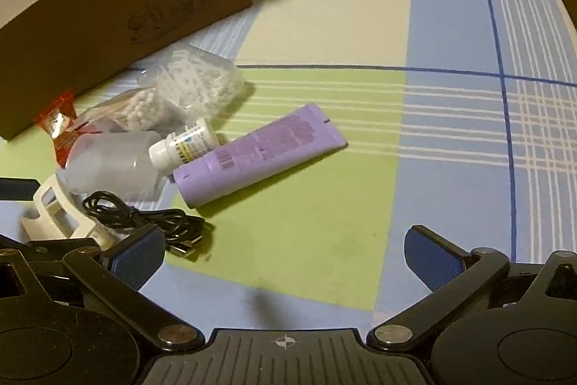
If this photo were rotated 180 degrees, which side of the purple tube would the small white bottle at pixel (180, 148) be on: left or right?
right
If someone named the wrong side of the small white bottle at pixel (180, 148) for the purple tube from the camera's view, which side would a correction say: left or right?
right
